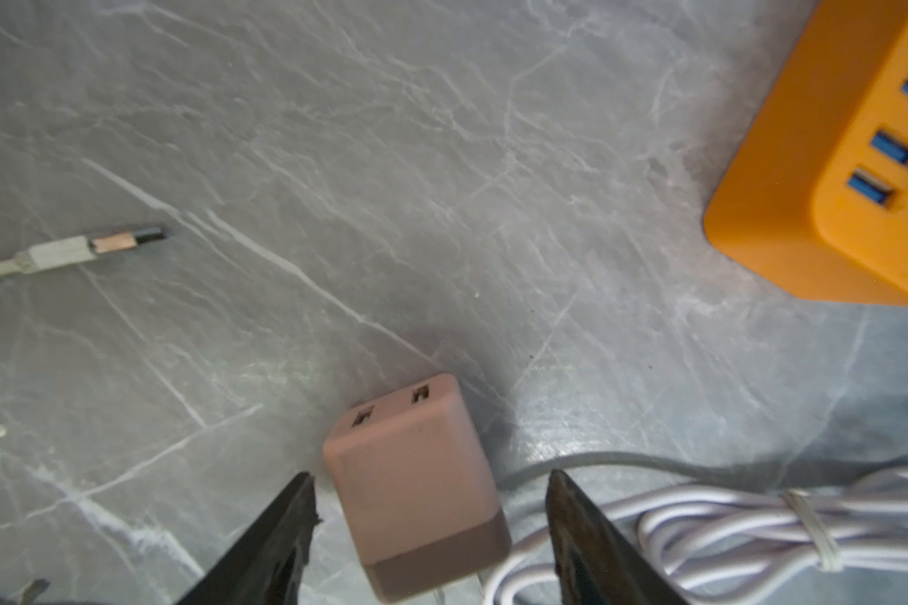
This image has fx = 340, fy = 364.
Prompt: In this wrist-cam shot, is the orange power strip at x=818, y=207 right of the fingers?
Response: Yes.

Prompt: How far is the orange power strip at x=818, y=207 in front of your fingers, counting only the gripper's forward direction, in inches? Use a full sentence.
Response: The along-axis distance from the fingertips to the orange power strip at x=818, y=207 works out to 0.7 in.

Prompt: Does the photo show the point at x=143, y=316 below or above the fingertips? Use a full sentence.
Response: In the photo, the point at x=143, y=316 is above the fingertips.

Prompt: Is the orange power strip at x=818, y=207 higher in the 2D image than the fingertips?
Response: Yes.

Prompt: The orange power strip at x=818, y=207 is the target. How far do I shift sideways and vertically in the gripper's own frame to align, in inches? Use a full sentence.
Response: The sideways and vertical offset from the gripper's axis to the orange power strip at x=818, y=207 is 3.5 in to the right and 2.7 in up.

